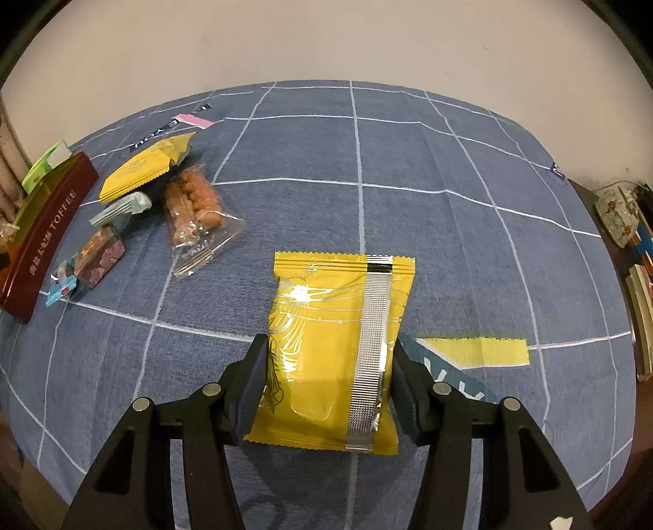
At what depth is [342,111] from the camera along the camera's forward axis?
255 mm

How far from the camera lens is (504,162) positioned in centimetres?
22.0

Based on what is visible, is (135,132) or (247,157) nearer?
(247,157)

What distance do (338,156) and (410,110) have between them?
0.538ft

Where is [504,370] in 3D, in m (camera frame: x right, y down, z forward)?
(0.104, 0.054, 0.113)

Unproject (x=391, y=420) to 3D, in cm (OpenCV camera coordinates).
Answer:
(2.9, 6.2, 9.4)

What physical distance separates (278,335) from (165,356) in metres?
0.074

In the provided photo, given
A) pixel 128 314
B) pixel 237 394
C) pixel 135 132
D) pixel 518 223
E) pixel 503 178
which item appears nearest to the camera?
pixel 237 394

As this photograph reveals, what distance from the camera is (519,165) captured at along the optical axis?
0.724 feet

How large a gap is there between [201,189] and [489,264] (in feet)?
0.703

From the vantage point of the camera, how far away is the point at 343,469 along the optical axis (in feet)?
0.305

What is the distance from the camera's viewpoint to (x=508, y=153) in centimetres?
23.3

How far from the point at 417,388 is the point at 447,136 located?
0.280 metres

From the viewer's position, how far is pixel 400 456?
95 mm

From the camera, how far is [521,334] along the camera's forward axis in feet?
0.402

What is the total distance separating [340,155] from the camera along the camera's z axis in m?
0.204

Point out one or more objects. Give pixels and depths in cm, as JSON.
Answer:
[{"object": "yellow snack packet", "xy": [339, 334], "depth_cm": 10.7}]

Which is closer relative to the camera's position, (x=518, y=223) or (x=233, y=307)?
(x=233, y=307)
